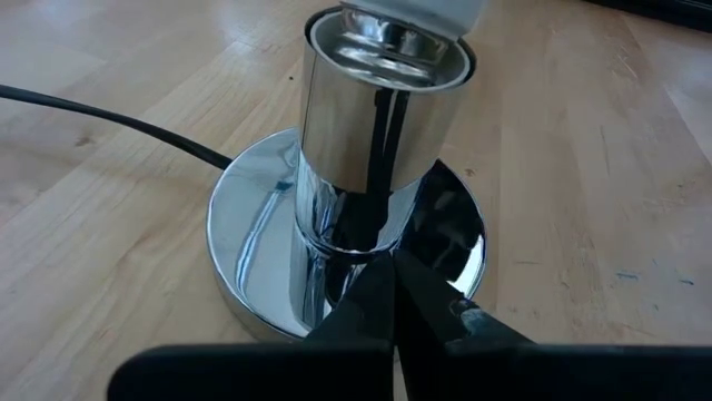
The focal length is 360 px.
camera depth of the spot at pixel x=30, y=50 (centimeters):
20.4
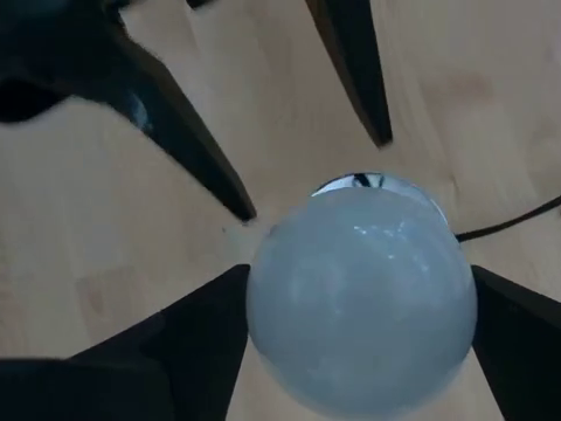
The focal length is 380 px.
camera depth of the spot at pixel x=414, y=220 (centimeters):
9.0
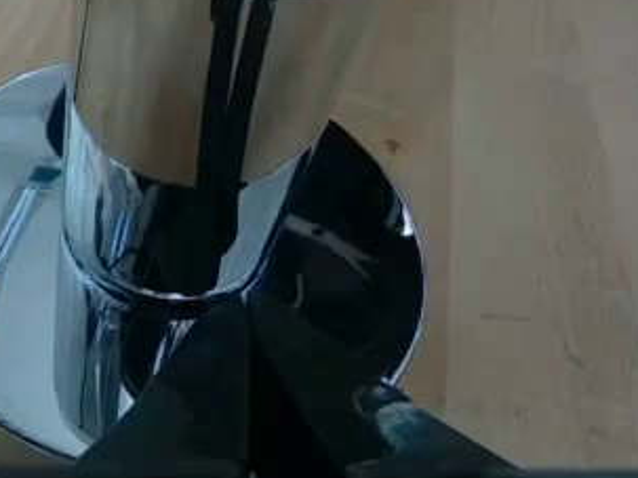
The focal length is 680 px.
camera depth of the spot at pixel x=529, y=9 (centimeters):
26.1
